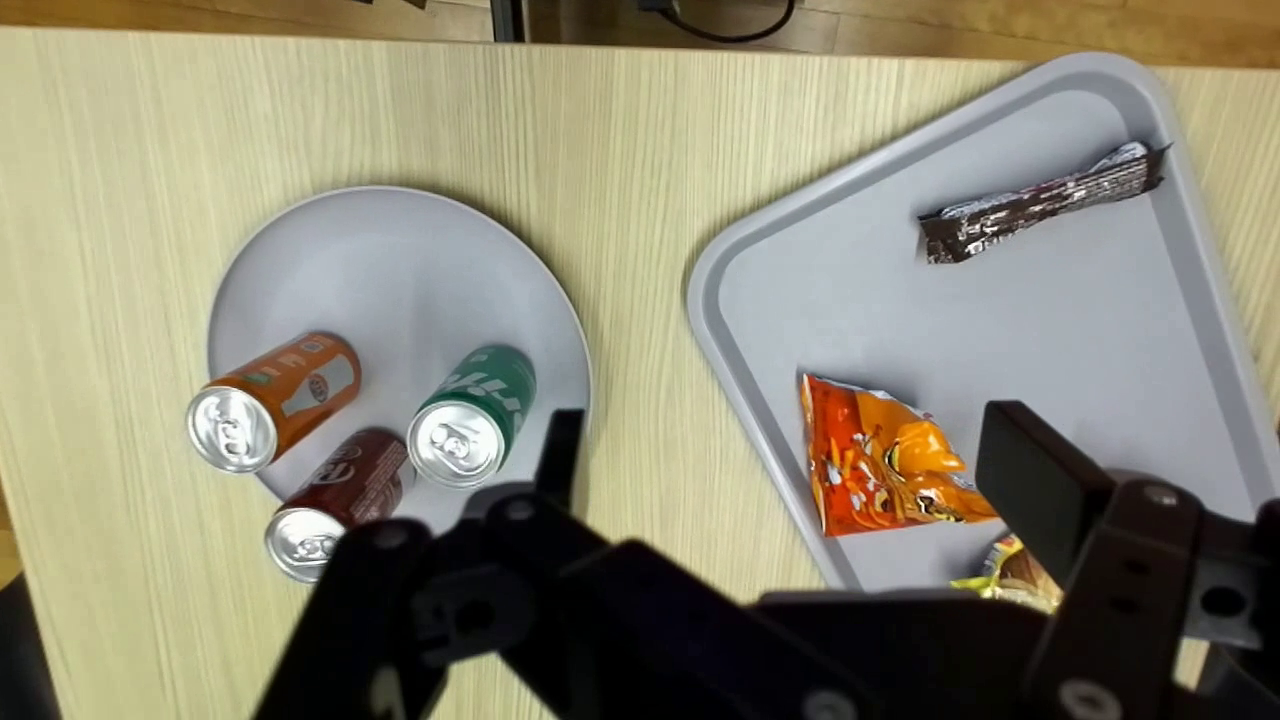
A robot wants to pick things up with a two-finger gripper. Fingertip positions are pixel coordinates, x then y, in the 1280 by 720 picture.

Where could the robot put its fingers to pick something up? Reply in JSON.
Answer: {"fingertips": [[1020, 167], [1038, 230]]}

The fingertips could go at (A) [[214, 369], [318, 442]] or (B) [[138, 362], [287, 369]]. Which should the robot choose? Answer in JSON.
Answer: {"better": "A", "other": "slips"}

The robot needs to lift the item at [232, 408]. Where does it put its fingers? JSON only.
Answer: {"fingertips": [[219, 357], [304, 460]]}

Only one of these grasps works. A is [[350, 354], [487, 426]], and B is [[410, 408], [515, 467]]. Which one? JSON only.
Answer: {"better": "B", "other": "finger_hits_object"}

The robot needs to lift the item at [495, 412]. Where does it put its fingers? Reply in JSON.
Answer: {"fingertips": [[415, 385], [525, 459]]}

